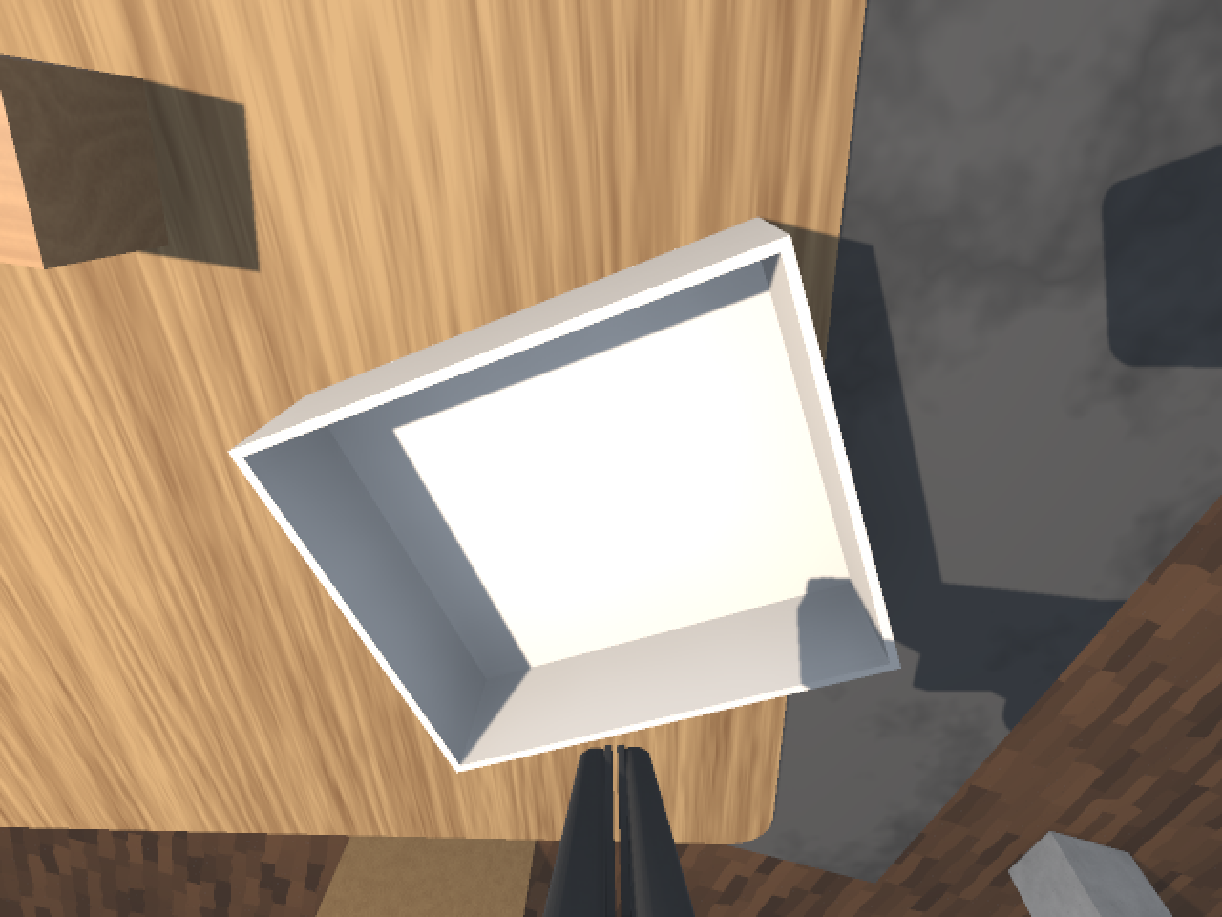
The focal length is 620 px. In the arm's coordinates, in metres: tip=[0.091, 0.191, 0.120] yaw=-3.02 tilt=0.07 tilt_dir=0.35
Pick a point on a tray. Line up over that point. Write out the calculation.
Tray: at (592, 507)
Going straight down, the gripper lands at: (626, 524)
Error right in the picture ≈ -0.010 m
Error up in the picture ≈ 0.006 m
Picture right, in the arm's axes = (cos(yaw), sin(yaw)) = (cos(-3.02), sin(-3.02)) = (-0.993, -0.121)
Picture up, in the arm's axes = (-sin(yaw), cos(yaw)) = (0.121, -0.993)
Move = error right * picture right + error up * picture up = -0.010 * (-0.993, -0.121) + 0.006 * (0.121, -0.993) = (0.011, -0.005) m
Target = tip + move = (0.091, 0.191) + (0.011, -0.005) = (0.102, 0.186) m
Length of the move = sqrt(0.011^2 + (-0.005)^2) = 0.012 m
Lined up to begin with (within 0.02 m)? 0.012 < 0.02, so yes
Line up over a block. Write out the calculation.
Block: at (75, 165)
Going straight down, the gripper lands at: (626, 524)
Error right in the picture ≈ -0.112 m
Error up in the picture ≈ 0.099 m
Picture right, in the arm's axes = (cos(yaw), sin(yaw)) = (cos(-3.02), sin(-3.02)) = (-0.993, -0.121)
Picture up, in the arm's axes = (-sin(yaw), cos(yaw)) = (0.121, -0.993)
Move = error right * picture right + error up * picture up = -0.112 * (-0.993, -0.121) + 0.099 * (0.121, -0.993) = (0.123, -0.085) m
Target = tip + move = (0.091, 0.191) + (0.123, -0.085) = (0.214, 0.106) m
Length of the move = sqrt(0.123^2 + (-0.085)^2) = 0.150 m
Lined up to begin with (within 0.02 m)? 0.150 >= 0.02, so no
